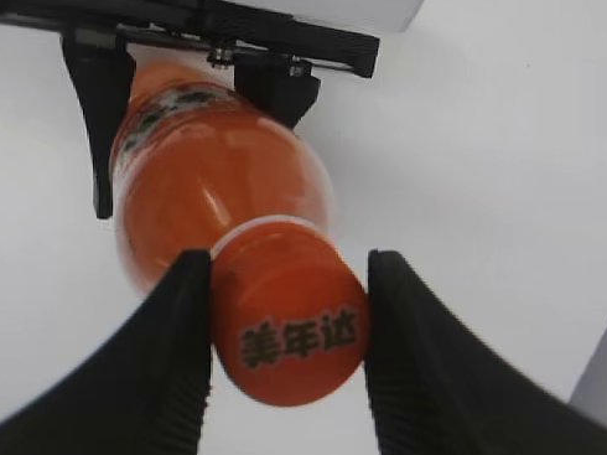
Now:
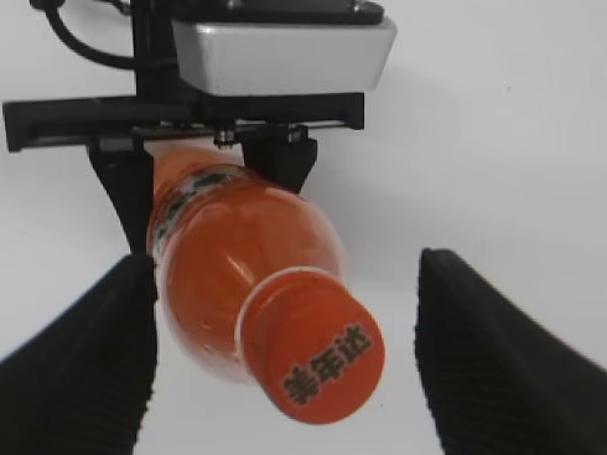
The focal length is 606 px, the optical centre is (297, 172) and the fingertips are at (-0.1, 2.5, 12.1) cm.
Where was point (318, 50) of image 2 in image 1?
out of view
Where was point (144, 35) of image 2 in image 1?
out of view
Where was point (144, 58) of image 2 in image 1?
out of view
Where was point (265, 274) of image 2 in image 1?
[245, 218]
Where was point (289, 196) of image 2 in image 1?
[284, 132]
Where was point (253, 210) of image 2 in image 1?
[241, 139]
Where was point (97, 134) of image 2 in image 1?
[75, 23]
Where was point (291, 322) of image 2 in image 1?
[266, 278]
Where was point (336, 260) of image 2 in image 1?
[326, 215]
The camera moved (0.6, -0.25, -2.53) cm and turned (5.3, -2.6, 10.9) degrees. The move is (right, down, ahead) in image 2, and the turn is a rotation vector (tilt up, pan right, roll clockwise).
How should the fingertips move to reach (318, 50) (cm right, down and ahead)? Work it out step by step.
In image 1: out of view, so can't triangulate
Estimated depth ~ 19.6 cm
Right of the camera = (x - centre x) * depth / focal length = (318 - 297) * 19.6 / 606 = 0.7 cm
Down from the camera = (y - centre y) * depth / focal length = (50 - 172) * 19.6 / 606 = -3.9 cm
From the fingertips = (right, down, depth) - fingertips = (0.7, -3.9, 19.6) - (-0.1, 2.5, 12.1) = (0.8, -6.4, 7.5) cm
Would closing now pinch that exact spot? no
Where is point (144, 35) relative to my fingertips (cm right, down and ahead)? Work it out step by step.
In image 1: out of view, so can't triangulate
Estimated depth ~ 23.7 cm
Right of the camera = (x - centre x) * depth / focal length = (144 - 297) * 23.7 / 606 = -6.0 cm
Down from the camera = (y - centre y) * depth / focal length = (35 - 172) * 23.7 / 606 = -5.4 cm
From the fingertips = (right, down, depth) - fingertips = (-6.0, -5.4, 23.7) - (-0.1, 2.5, 12.1) = (-5.9, -7.9, 11.6) cm
Would closing now pinch that exact spot? no
